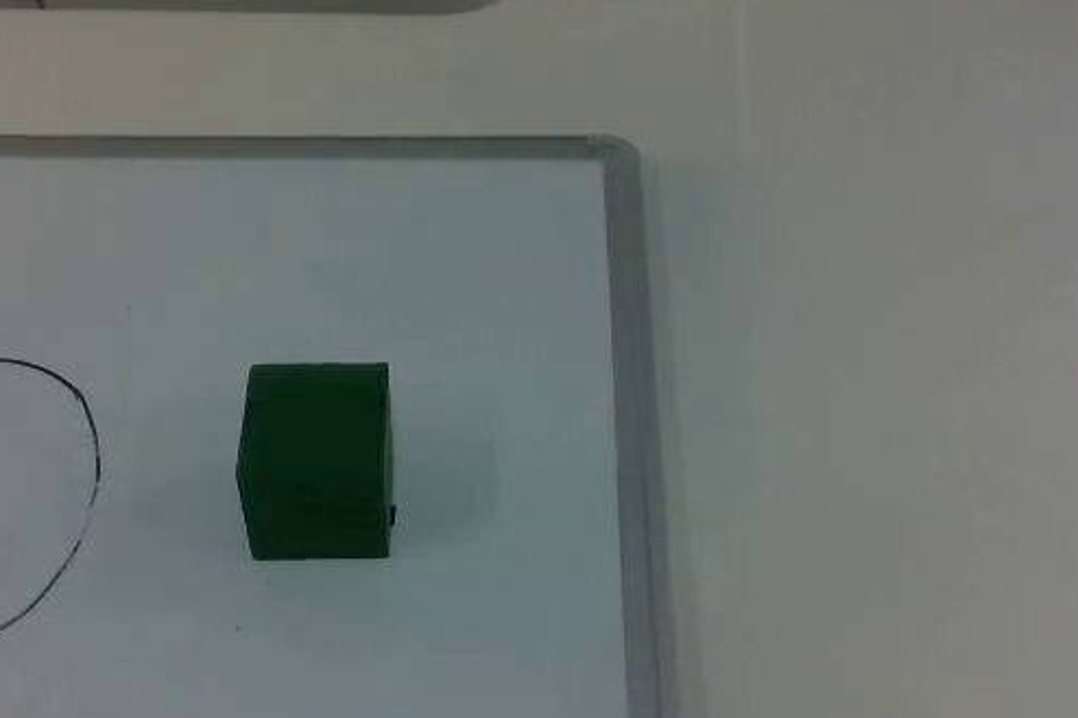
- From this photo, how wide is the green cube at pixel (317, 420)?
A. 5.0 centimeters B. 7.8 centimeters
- A.
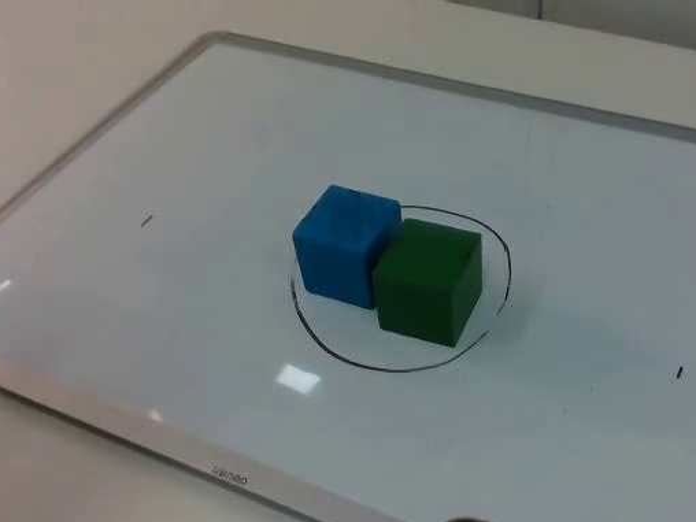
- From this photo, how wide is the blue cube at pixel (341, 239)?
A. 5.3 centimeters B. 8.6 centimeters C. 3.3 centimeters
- A.
